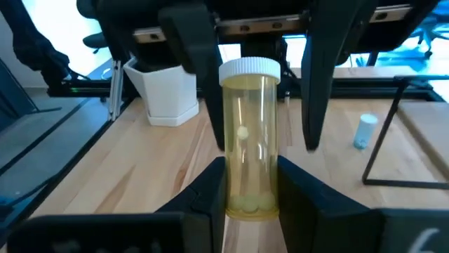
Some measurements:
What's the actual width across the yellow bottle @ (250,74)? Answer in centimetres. 2.2 centimetres
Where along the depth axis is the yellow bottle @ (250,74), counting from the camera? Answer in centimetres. 9.2 centimetres
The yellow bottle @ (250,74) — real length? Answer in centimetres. 6.4 centimetres
